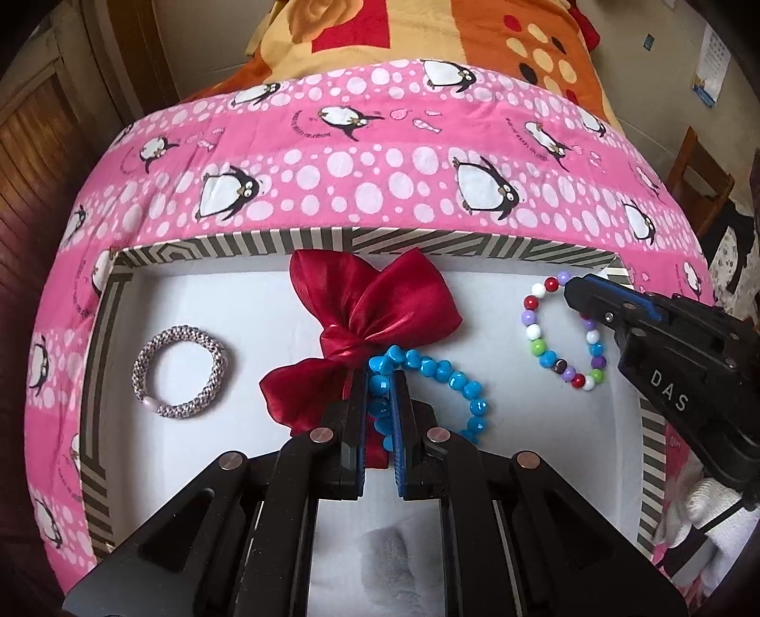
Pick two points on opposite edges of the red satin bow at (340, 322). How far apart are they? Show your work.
Real size ≈ 6.1 cm
Edges: (293, 254), (366, 360)
Size in pixels = √((366 - 293)² + (360 - 254)²) = 129 px
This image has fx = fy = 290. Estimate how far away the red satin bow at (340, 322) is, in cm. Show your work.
Distance from the camera = focal length × real size / size in pixels = 290 × 6.1 / 129 = 13.7 cm
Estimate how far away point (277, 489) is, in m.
0.053
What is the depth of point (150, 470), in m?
0.111
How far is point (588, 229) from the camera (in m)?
0.196
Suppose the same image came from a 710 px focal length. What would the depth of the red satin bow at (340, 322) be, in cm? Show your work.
Distance from the camera = focal length × real size / size in pixels = 710 × 6.1 / 129 = 33.6 cm
